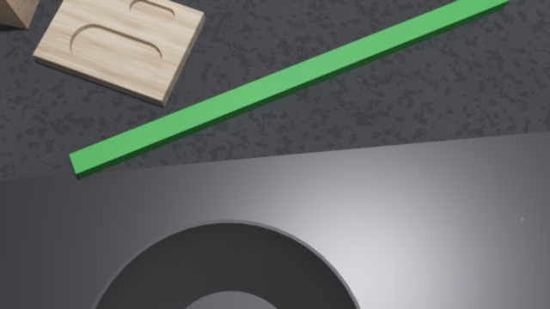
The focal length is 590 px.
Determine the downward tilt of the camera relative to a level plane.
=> 72 deg.
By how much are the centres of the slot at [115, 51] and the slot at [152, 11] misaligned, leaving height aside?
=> 3.6 cm.
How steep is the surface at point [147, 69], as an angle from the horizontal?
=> 0 deg.
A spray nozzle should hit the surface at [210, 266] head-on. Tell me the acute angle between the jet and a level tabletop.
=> 43 deg.
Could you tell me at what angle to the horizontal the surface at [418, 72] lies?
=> 0 deg.
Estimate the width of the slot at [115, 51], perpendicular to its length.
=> 2.8 cm.
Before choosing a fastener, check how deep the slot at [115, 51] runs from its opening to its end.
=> 0.5 cm.
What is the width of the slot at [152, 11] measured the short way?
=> 1.3 cm.
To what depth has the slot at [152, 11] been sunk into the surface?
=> 0.4 cm.
